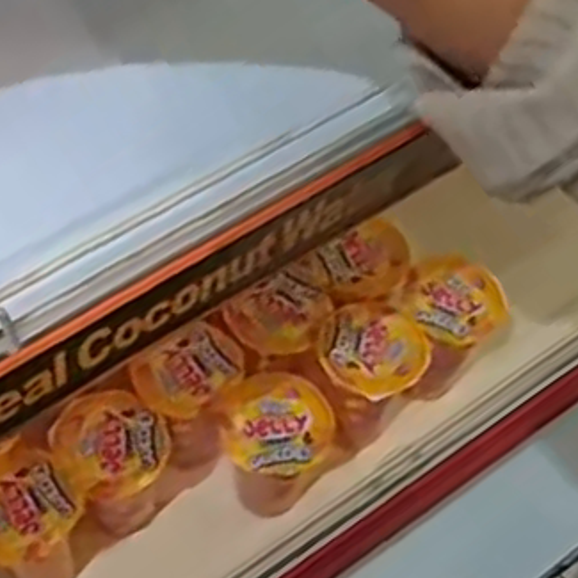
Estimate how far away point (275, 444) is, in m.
0.640
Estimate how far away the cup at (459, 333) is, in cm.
71.3
